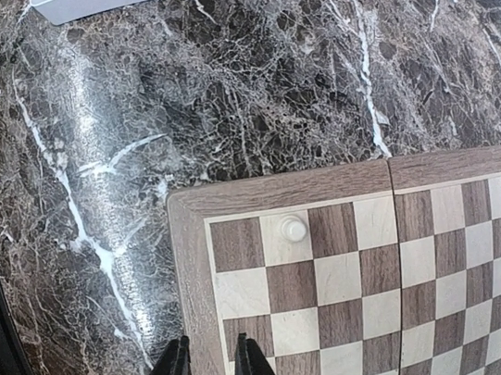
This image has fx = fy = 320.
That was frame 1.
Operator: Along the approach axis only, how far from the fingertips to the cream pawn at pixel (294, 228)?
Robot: 10cm.
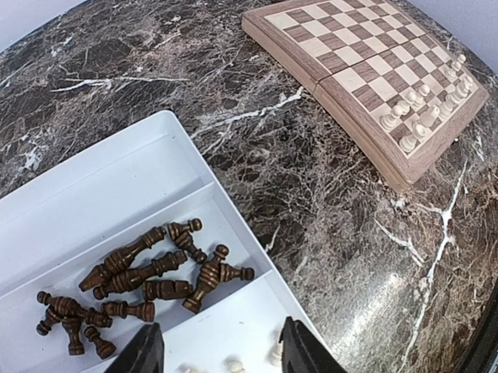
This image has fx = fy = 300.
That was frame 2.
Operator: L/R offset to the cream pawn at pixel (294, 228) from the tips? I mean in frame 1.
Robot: 5cm to the right.
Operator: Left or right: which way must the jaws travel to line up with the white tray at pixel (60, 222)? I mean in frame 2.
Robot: Left.
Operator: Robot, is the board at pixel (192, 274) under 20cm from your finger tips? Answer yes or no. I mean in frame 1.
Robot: Yes.
